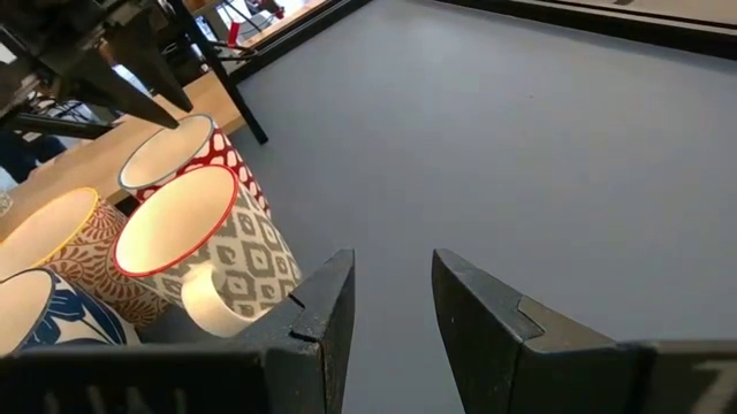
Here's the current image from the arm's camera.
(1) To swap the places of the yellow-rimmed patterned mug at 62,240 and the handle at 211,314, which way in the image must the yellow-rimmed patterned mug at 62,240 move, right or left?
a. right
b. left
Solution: a.
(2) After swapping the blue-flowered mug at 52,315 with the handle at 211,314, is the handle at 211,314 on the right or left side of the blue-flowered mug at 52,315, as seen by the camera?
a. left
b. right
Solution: a.
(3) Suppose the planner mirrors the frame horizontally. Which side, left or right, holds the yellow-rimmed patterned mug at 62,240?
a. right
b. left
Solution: a.
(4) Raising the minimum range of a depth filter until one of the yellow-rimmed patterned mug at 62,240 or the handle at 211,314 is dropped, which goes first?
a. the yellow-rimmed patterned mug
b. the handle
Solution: b.
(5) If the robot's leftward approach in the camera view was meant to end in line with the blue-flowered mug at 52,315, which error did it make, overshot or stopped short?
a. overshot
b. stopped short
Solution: b.
